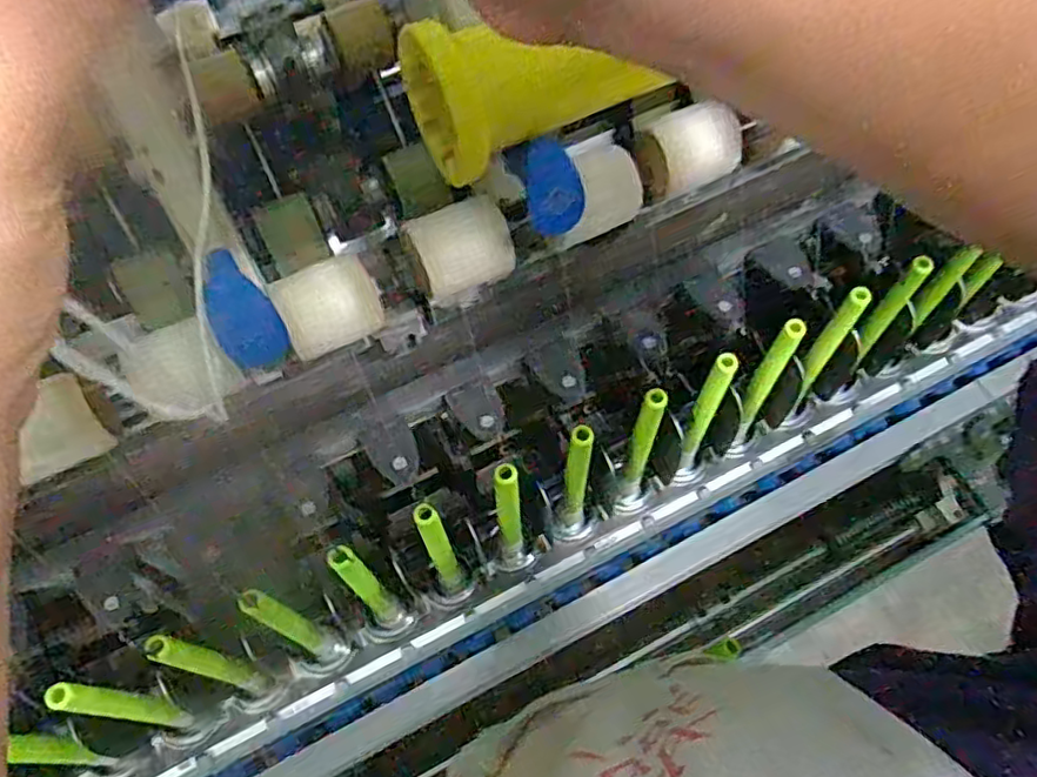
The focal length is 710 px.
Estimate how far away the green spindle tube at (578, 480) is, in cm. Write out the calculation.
Edge pixels: (581, 423), (570, 537)
Actual size ≈ 10.2 cm
Size in pixels = √((581 - 570)² + (537 - 423)²) = 115 px
Depth = focal length · actual size / size in pixels = 710 · 10.2 / 115 = 63.0 cm
